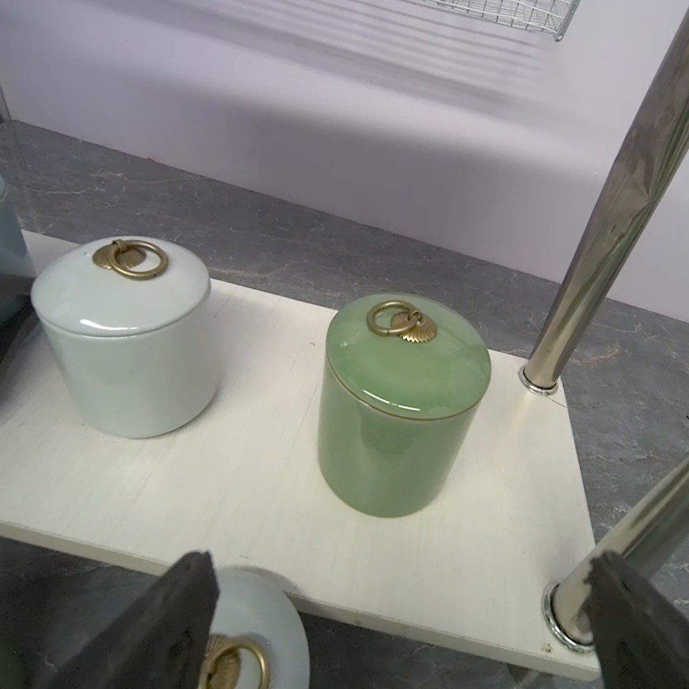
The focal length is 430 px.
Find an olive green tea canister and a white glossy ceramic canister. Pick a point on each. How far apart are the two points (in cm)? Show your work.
Olive green tea canister: pixel (407, 369), depth: about 19.1 cm
White glossy ceramic canister: pixel (118, 297), depth: about 19.8 cm
Gap across the image: about 13.5 cm
Depth gap = 19.8 - 19.1 = 0.7 cm
Distance = sqrt(gap across the image^2 + depth gap^2) = sqrt(13.5^2 + 0.7^2) = 13.5 cm
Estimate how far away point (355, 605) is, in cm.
20.2
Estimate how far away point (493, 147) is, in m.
0.540
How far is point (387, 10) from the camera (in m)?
0.488
